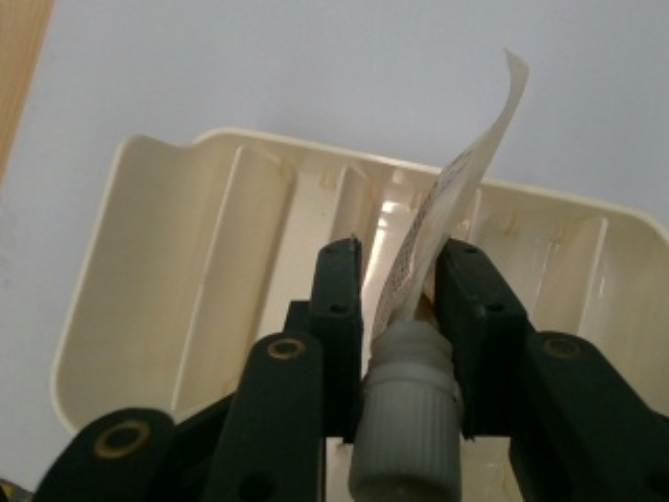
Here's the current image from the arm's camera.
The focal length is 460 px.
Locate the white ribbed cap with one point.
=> x=408, y=417
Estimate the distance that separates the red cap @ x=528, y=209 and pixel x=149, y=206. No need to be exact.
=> can't see any red cap
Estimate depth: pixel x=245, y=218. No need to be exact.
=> 0.22 m
